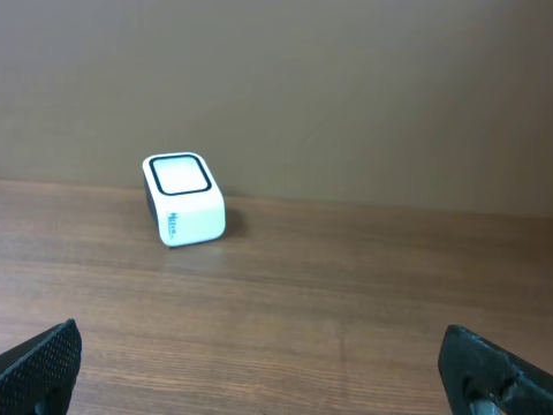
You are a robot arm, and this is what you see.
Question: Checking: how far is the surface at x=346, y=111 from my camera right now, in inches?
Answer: 22.2

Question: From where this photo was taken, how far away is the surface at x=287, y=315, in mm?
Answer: 378

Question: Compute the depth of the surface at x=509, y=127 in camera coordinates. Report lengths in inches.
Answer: 22.1

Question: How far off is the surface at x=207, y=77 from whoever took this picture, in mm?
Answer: 549

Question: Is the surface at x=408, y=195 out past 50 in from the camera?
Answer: no

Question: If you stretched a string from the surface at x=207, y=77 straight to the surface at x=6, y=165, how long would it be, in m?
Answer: 0.398

